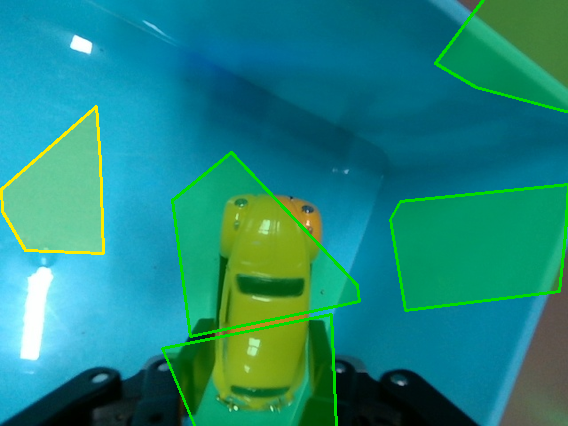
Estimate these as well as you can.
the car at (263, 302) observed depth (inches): 5.7
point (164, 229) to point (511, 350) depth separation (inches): 2.1
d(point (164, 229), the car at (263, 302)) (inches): 2.5
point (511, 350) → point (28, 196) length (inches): 7.7
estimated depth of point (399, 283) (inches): 6.6
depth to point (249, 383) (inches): 5.6
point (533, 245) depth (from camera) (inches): 4.7
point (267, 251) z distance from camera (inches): 5.8
